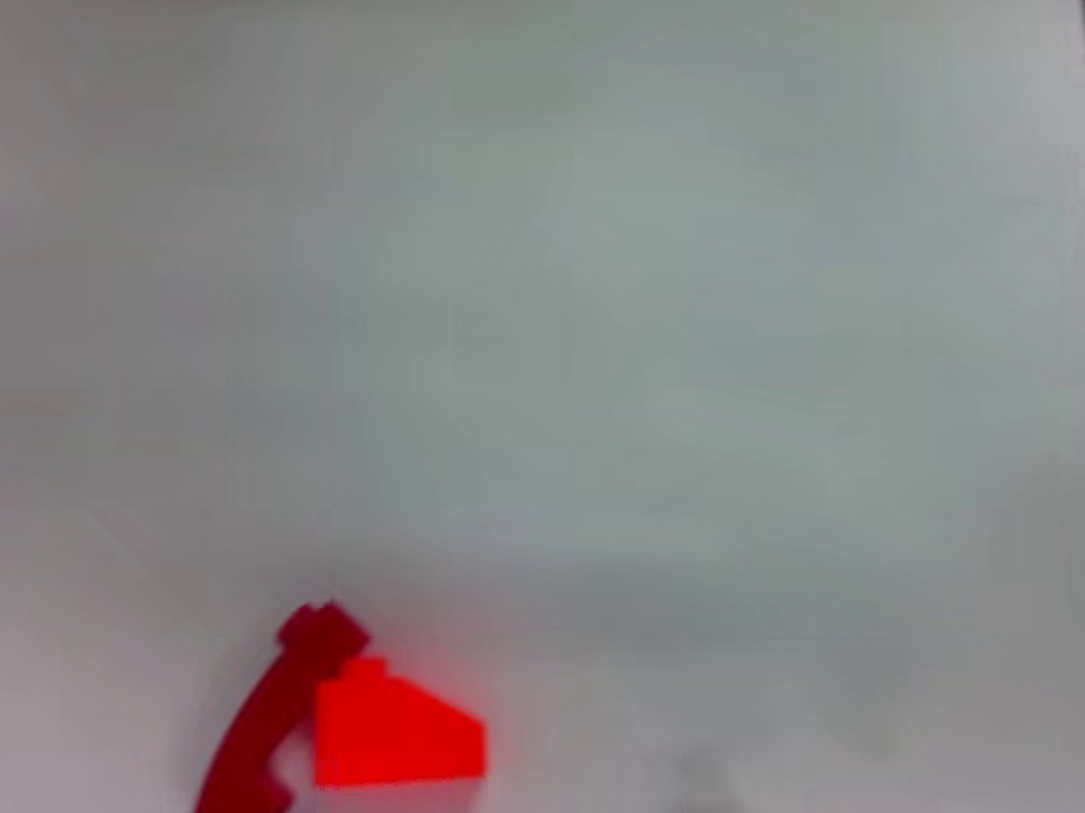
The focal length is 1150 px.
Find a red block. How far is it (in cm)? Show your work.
Pixel: (386, 732)
Edge pixels: (316, 721), (479, 721)
Apparent size = 479 − 316 = 163 px
True size ≈ 3.0 cm
Distance = focal length × true size / apparent size = 1150 × 3.0 / 163 = 21.2 cm
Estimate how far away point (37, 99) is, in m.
0.267
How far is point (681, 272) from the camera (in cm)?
26.0
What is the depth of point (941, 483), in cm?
24.7
